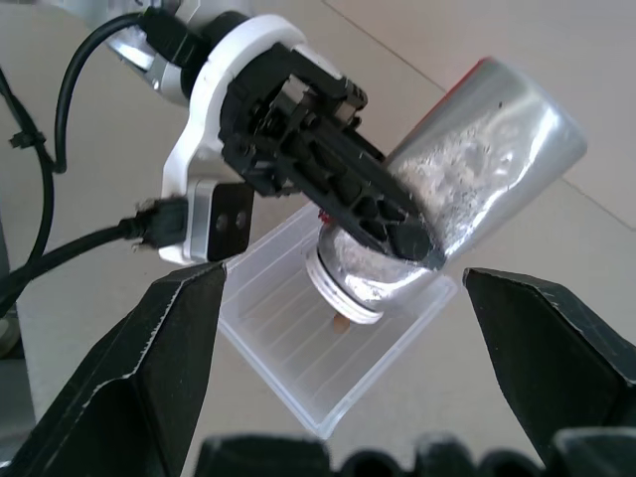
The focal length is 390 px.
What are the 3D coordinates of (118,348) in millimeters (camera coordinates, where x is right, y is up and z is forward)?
(-31, -18, 63)

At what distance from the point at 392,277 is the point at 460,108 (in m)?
0.069

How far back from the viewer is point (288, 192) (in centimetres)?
17.6

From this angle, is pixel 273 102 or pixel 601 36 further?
pixel 601 36

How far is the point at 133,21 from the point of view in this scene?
15.8 centimetres

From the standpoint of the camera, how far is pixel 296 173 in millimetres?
146

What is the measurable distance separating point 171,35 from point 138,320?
0.435ft

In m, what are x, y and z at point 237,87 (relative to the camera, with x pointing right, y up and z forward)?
(-0.029, 0.058, 0.151)

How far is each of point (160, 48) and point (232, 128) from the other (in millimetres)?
45

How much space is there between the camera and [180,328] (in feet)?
0.238

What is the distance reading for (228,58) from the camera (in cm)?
14.8

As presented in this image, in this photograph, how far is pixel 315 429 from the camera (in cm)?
21.6

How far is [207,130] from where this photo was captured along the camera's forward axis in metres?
0.159

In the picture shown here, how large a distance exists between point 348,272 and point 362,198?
0.132 feet

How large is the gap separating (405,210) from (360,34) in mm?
386

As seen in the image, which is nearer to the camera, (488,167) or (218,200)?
(488,167)

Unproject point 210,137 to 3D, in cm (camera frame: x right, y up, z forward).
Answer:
(-4.3, 4.1, 16.1)

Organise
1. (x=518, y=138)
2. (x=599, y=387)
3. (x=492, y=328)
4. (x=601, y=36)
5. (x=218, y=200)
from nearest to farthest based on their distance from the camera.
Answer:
(x=599, y=387)
(x=492, y=328)
(x=518, y=138)
(x=218, y=200)
(x=601, y=36)

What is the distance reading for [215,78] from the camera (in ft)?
0.492

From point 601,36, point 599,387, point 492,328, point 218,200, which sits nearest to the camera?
point 599,387

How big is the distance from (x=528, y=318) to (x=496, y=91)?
85 mm

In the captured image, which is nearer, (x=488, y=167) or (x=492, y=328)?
(x=492, y=328)

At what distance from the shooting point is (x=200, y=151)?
0.163 meters
